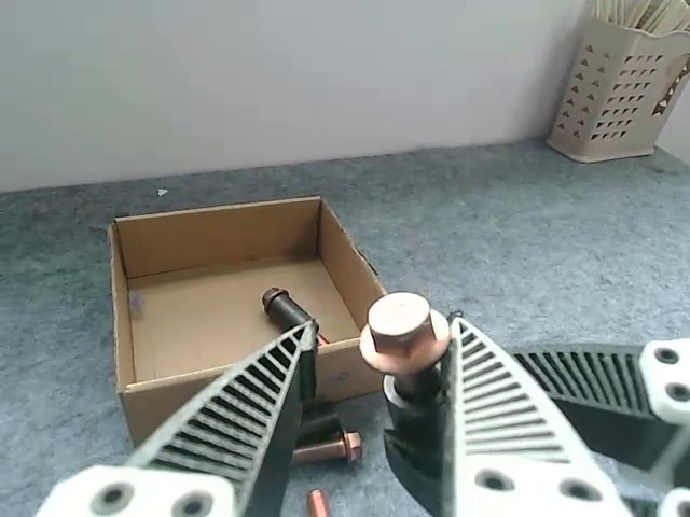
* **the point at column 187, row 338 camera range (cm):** 32.0
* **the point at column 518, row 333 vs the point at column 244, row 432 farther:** point at column 518, row 333
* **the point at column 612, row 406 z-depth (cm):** 12.4
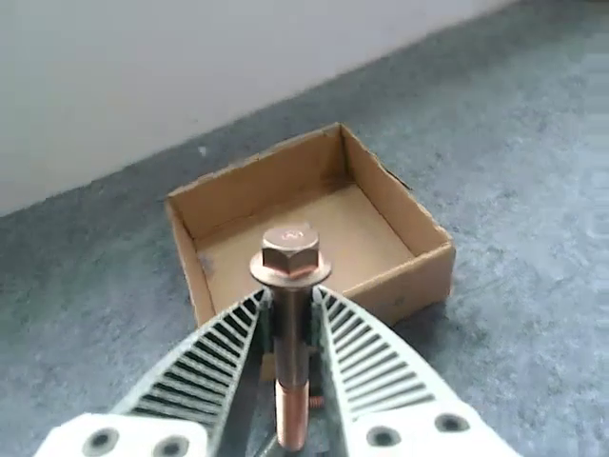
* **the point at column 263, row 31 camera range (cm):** 42.8
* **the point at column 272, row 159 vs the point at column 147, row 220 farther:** point at column 147, row 220
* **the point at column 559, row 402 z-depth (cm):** 23.2
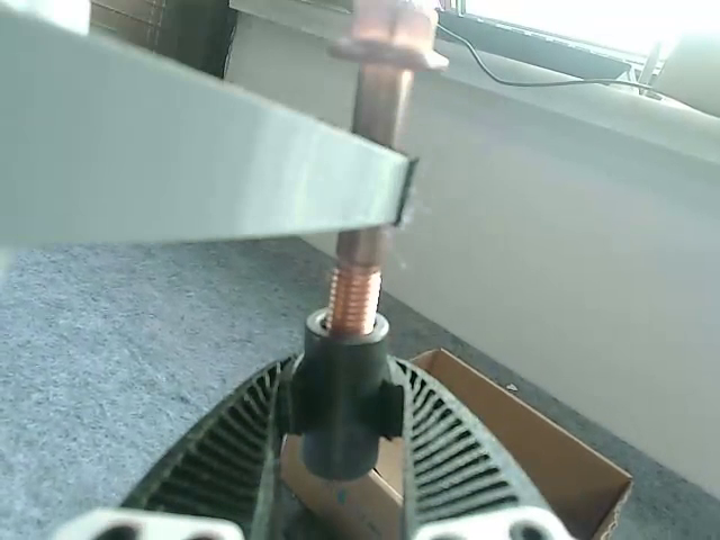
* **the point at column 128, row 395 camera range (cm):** 32.0
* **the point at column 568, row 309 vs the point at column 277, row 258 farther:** point at column 277, row 258
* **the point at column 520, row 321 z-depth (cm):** 49.5
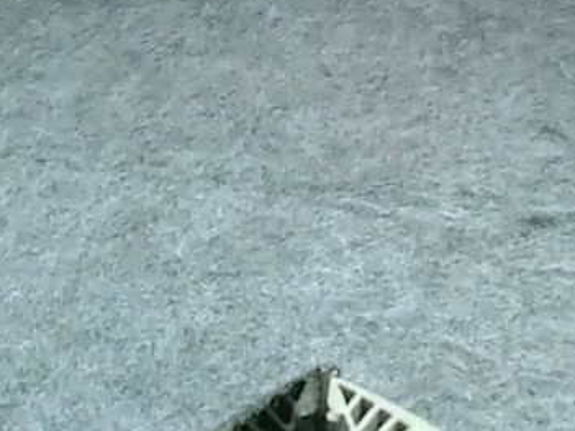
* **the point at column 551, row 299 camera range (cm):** 19.4
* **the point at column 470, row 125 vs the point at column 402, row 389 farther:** point at column 470, row 125
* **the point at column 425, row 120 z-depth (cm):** 24.6
